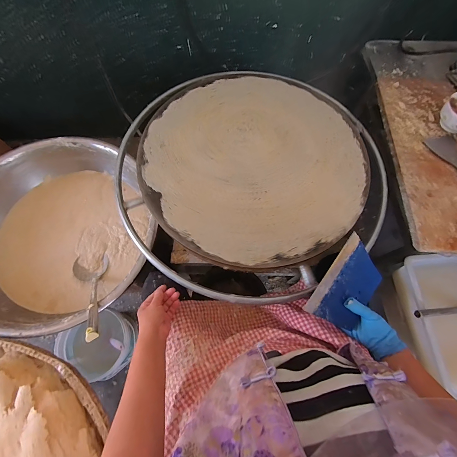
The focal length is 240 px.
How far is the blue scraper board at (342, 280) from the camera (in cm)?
50.0
